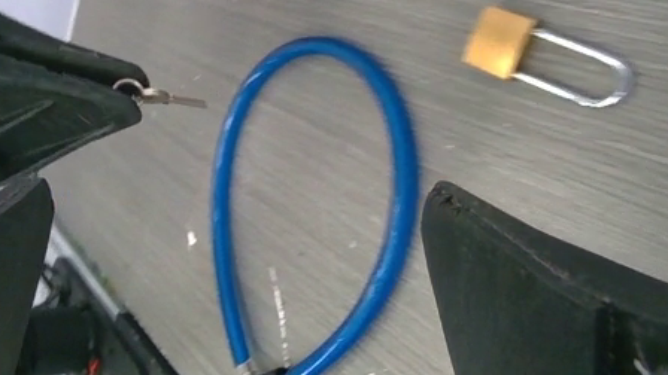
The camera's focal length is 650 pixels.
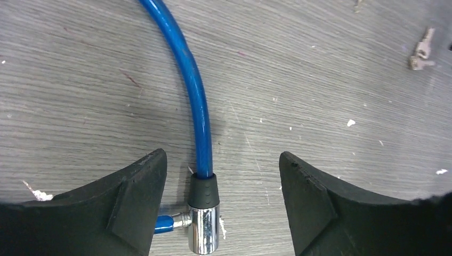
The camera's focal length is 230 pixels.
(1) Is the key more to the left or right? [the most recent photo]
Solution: right
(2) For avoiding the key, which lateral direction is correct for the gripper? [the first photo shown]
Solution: right
